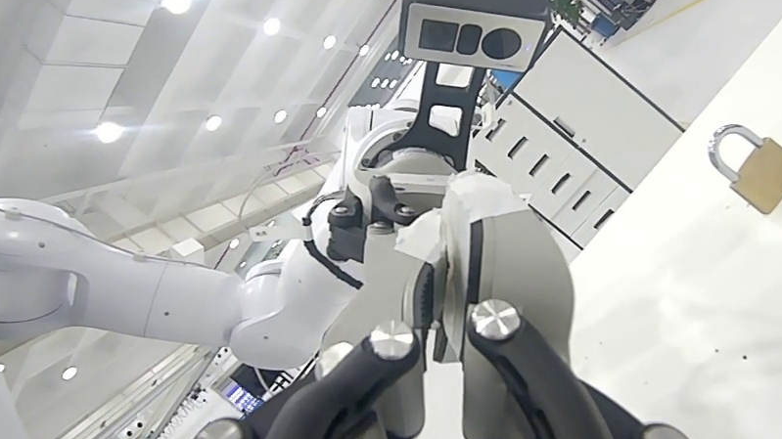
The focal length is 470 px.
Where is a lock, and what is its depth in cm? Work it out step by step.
Location: (757, 170)
Endpoints: (730, 187), (770, 137)
Size in pixels = √((770 - 730)² + (187 - 137)²) = 64 px
Physical size ≈ 4.4 cm
Depth = focal length · physical size / size in pixels = 470 · 4.4 / 64 = 32.3 cm
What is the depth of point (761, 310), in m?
0.269
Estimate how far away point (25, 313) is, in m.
0.451
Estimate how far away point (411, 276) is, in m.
0.100
